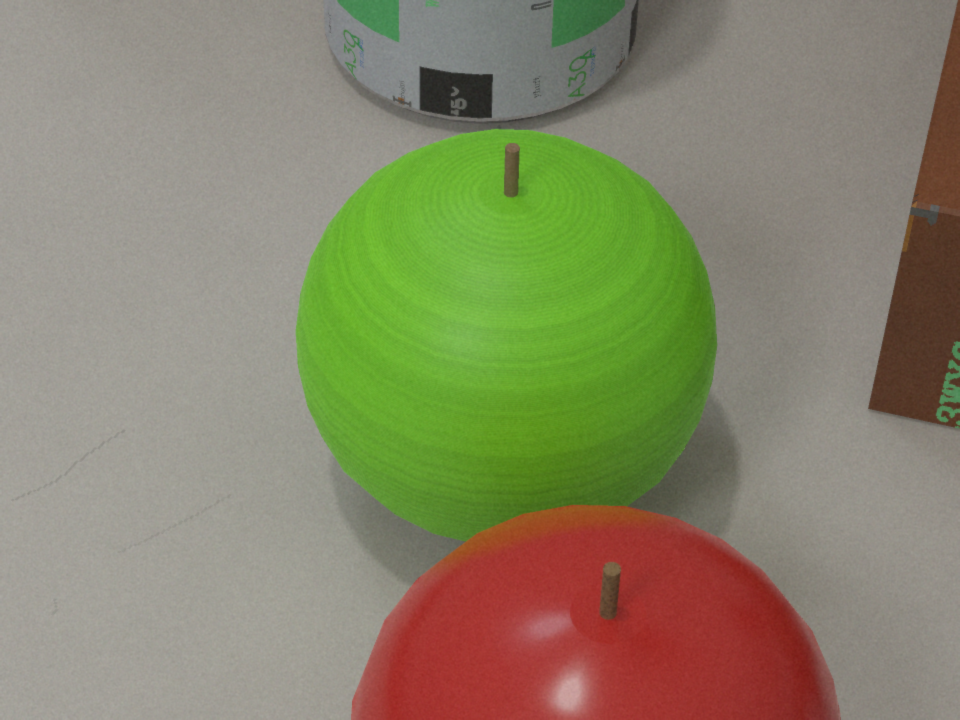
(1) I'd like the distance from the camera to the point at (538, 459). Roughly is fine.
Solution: Approximately 367 mm
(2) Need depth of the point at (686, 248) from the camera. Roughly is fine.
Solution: Approximately 384 mm
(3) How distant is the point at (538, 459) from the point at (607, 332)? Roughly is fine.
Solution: Approximately 25 mm
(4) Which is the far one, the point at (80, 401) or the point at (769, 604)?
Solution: The point at (80, 401)
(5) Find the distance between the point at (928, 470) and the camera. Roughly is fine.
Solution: Approximately 425 mm
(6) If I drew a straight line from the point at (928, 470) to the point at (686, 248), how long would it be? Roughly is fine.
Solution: Approximately 78 mm
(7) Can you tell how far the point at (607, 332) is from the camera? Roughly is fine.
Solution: Approximately 365 mm
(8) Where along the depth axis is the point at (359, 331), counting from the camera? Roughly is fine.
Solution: Approximately 370 mm
